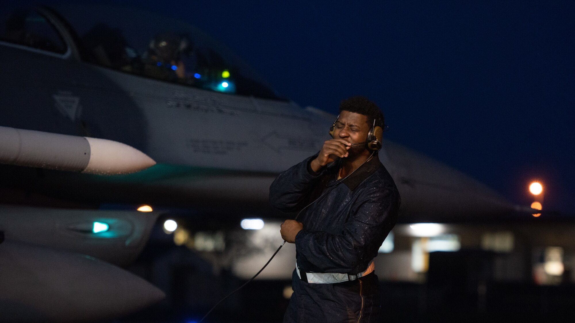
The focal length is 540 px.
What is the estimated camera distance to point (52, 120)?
5.16 metres

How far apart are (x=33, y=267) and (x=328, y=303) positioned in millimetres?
3142

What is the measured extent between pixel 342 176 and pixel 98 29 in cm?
429

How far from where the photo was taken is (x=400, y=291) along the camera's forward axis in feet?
62.3

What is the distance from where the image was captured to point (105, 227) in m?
5.52

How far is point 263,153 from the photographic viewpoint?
6133mm

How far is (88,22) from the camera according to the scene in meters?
6.03

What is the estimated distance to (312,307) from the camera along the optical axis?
2619 mm

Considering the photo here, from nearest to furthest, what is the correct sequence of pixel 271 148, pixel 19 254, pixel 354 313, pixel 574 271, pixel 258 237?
pixel 354 313 < pixel 19 254 < pixel 271 148 < pixel 574 271 < pixel 258 237

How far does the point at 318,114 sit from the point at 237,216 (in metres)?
1.74

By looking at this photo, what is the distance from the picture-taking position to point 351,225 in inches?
98.1

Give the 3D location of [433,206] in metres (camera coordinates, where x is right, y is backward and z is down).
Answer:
(1.79, -6.57, 0.55)

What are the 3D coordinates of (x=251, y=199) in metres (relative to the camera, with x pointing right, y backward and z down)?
(-0.41, -6.27, 0.44)

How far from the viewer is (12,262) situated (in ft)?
14.9

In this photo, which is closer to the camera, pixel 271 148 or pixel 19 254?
pixel 19 254

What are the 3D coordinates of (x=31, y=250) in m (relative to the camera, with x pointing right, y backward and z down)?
(-2.29, -4.80, 0.80)

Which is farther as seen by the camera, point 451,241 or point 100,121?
point 451,241

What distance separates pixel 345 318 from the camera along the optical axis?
2539 millimetres

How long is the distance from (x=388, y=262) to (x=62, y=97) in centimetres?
3830

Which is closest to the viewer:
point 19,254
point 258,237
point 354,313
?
point 354,313

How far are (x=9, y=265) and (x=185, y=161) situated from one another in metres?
1.95

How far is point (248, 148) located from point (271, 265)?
134ft

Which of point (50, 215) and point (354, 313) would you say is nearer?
point (354, 313)
